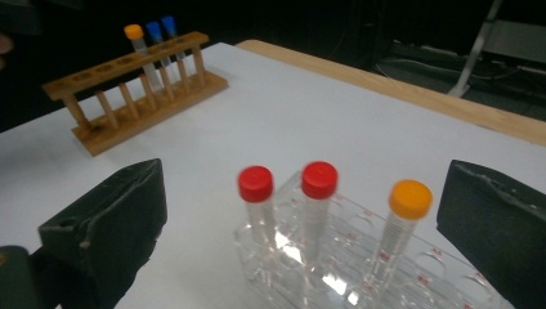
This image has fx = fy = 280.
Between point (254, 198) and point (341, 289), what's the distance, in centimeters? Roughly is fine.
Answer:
Approx. 8 cm
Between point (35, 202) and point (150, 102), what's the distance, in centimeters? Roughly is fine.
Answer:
Approx. 19 cm
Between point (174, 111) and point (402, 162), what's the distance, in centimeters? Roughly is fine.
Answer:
Approx. 33 cm
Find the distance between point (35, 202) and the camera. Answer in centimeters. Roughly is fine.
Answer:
Approx. 32 cm
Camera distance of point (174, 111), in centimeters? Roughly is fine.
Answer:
Approx. 43 cm
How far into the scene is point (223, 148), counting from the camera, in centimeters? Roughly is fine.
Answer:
Approx. 37 cm
